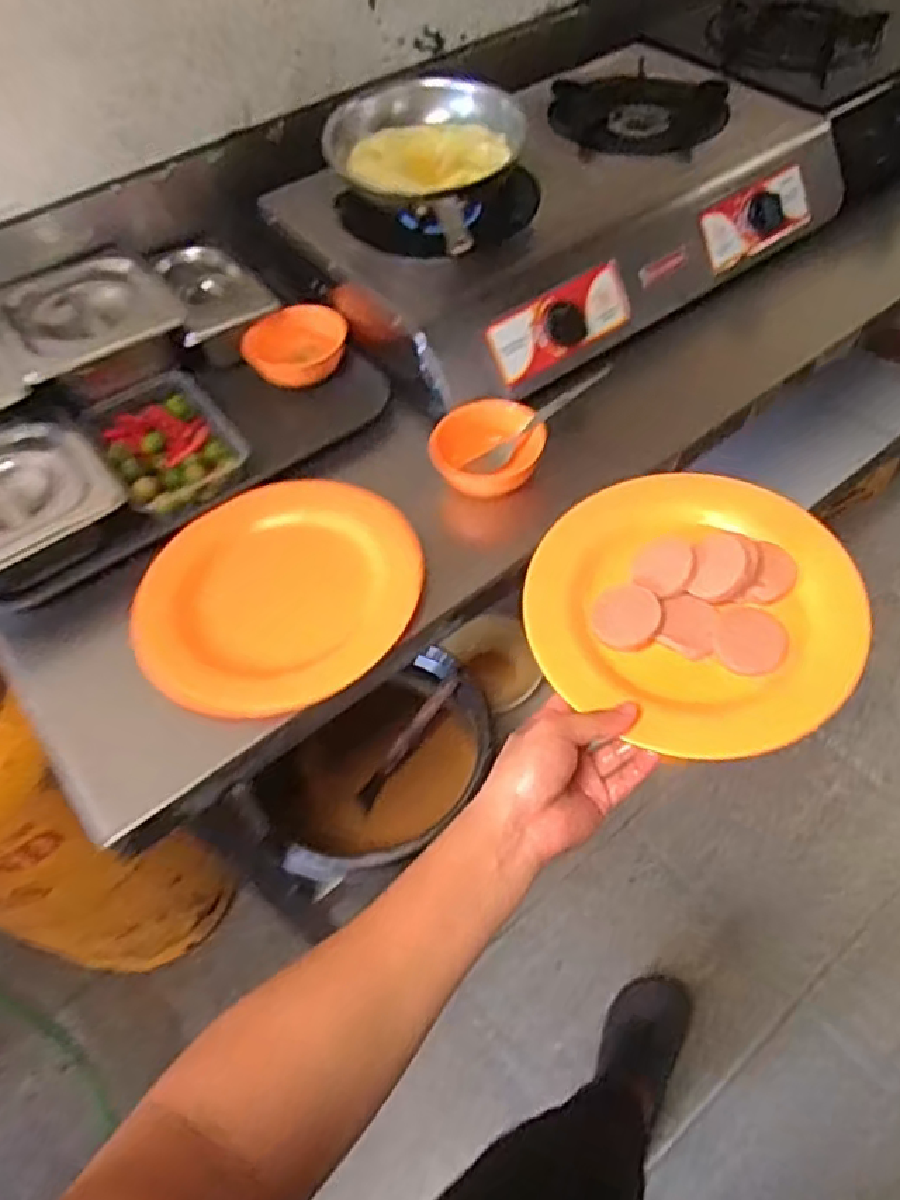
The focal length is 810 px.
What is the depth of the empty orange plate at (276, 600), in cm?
72.9
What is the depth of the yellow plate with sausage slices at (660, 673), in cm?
59.2
